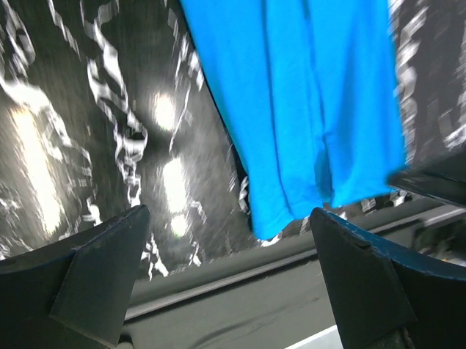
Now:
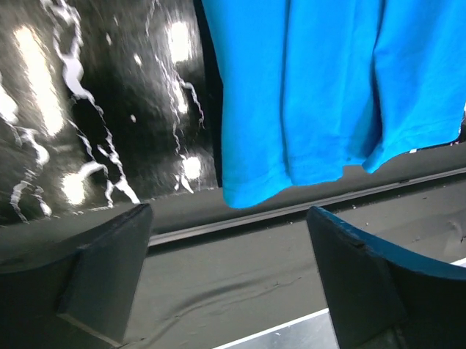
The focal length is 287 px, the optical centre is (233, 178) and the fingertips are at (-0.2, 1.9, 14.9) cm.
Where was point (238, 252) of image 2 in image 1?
[232, 301]
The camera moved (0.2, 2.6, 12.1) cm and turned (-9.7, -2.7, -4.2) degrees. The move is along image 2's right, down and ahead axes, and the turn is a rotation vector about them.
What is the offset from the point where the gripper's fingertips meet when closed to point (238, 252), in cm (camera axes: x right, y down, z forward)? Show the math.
Match in image 1: (232, 301)
Lens distortion: small
Without the rotation = (232, 301) rotated by (9.7, 2.7, 4.2) degrees = (238, 247)
Shift in y = 247 - 252 = -5 px, too small to triangulate
Depth ≈ 22.0 cm
Right of the camera = (x - centre x) * depth / focal length = (238 - 233) * 22.0 / 287 = 0.4 cm
Down from the camera = (y - centre y) * depth / focal length = (252 - 178) * 22.0 / 287 = 5.7 cm
From the fingertips = (right, down, depth) - fingertips = (0.4, 5.7, 22.0) - (-0.2, 1.9, 14.9) = (0.6, 3.8, 7.1) cm
Between the fingers? no
